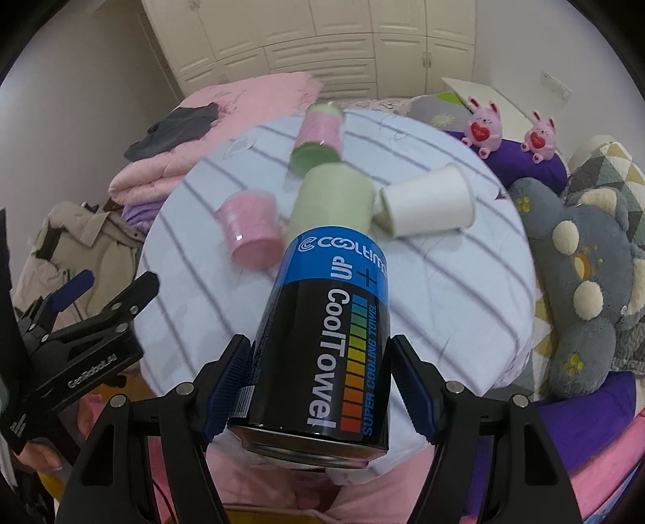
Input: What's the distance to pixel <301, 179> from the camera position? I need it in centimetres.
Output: 32.4 centimetres
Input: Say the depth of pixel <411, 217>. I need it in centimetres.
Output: 21.8 centimetres
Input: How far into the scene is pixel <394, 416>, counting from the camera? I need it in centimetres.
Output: 17.4 centimetres
